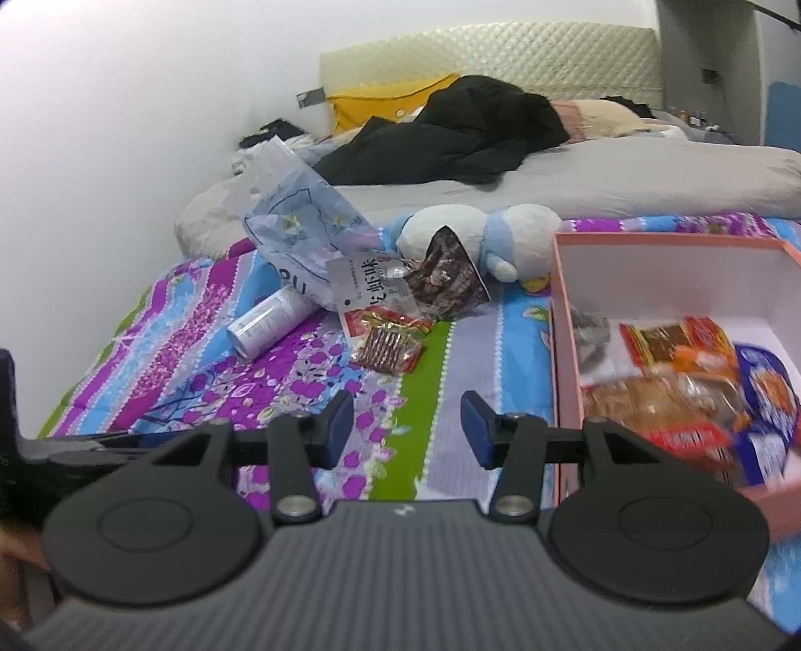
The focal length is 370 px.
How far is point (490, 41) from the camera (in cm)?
142.1
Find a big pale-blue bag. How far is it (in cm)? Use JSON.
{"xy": [301, 225], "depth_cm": 51.0}
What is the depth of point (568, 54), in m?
1.365
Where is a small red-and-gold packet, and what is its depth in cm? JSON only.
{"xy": [388, 342], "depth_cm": 43.6}
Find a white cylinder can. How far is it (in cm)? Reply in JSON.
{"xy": [272, 324], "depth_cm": 47.1}
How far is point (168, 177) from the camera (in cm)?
120.9
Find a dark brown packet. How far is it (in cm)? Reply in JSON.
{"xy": [443, 280], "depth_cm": 44.9}
